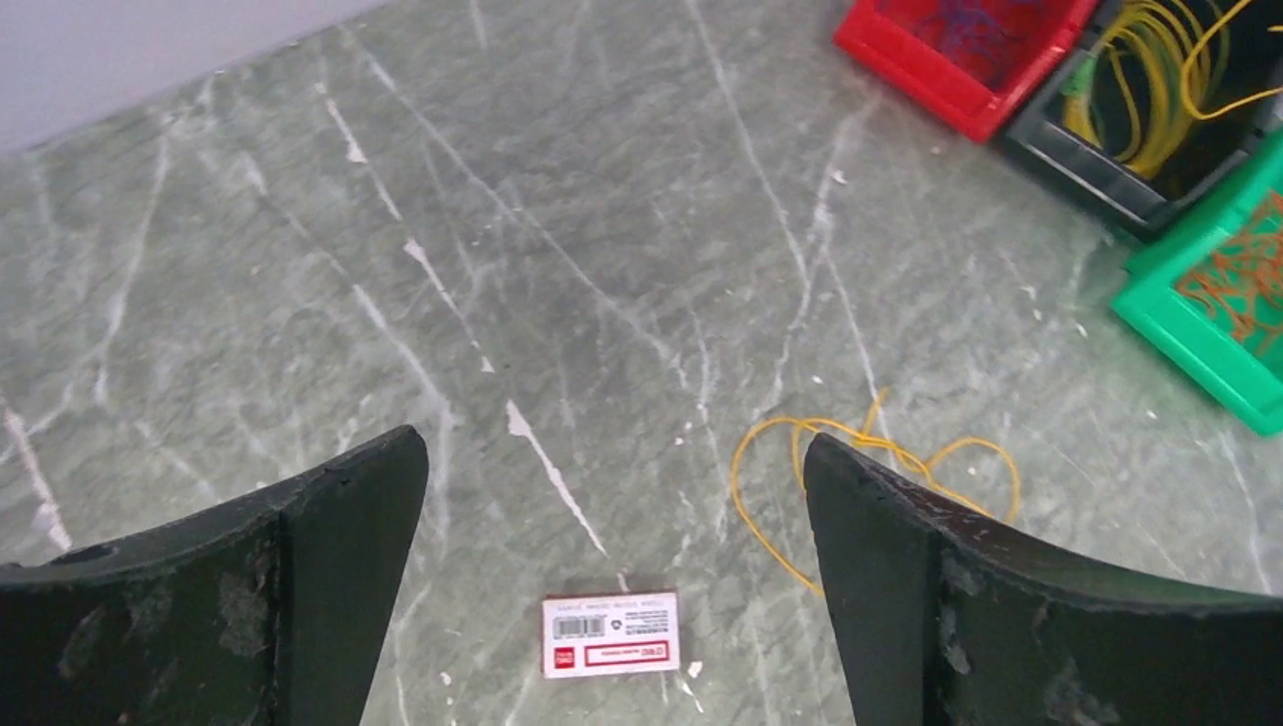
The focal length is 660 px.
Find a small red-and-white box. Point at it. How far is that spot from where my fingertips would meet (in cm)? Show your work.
Where the fingertips would meet: at (613, 444), depth ~ 14.9 cm
Small red-and-white box: at (607, 631), depth ~ 33.0 cm
Ahead = object depth - fingertip depth = 33.0 - 14.9 = 18.1 cm
Right of the fingertips ~ -1.0 cm
Down from the fingertips ~ 11.7 cm
Total distance = sqrt(ahead**2 + right**2 + down**2) = sqrt(18.1**2 + (-1.0)**2 + 11.7**2) = 21.6 cm
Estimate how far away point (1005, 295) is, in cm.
42.6
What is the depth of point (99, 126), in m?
0.382
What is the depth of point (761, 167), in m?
0.428
